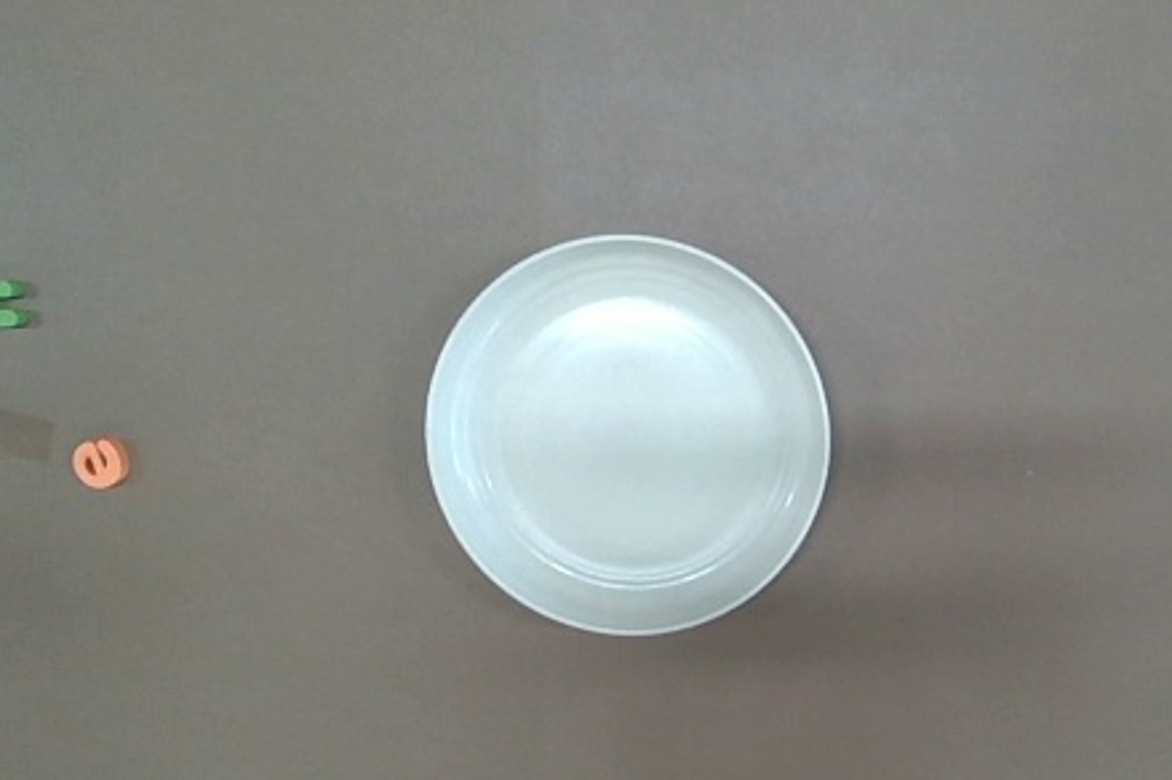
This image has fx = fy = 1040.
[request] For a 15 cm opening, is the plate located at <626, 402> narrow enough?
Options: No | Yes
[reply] No
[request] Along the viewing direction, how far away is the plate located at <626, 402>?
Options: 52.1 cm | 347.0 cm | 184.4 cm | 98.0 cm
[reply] 52.1 cm
